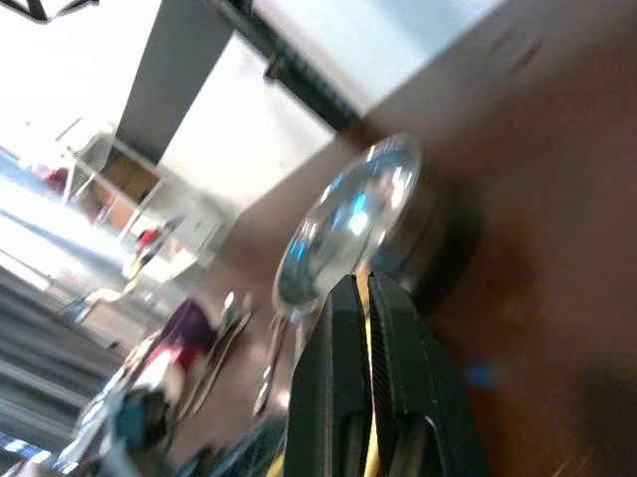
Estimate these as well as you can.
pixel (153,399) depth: 11.5 in.
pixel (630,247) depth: 8.2 in.
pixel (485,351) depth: 9.7 in.
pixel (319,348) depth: 3.1 in.
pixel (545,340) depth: 8.6 in.
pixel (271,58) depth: 31.8 in.
